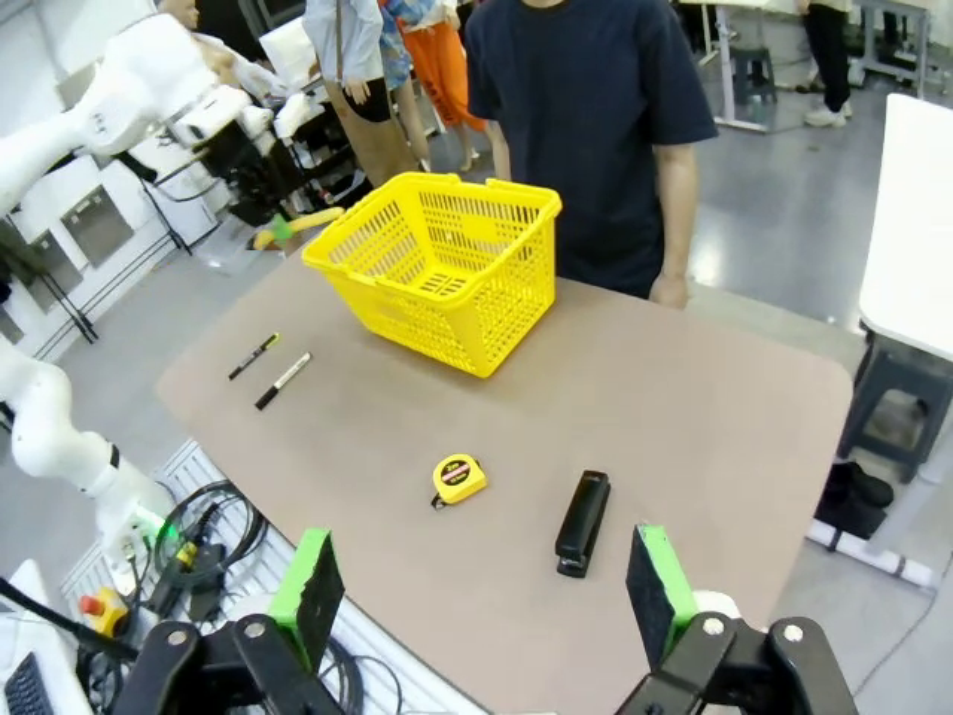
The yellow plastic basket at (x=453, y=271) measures 0.392m across.
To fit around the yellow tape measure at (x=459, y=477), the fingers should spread 0.059m.
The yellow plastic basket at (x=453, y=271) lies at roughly 0.983m from the camera.
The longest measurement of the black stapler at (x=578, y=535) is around 0.118m.
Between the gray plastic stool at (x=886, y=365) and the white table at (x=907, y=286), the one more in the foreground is the white table.
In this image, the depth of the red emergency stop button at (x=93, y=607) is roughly 0.748m.
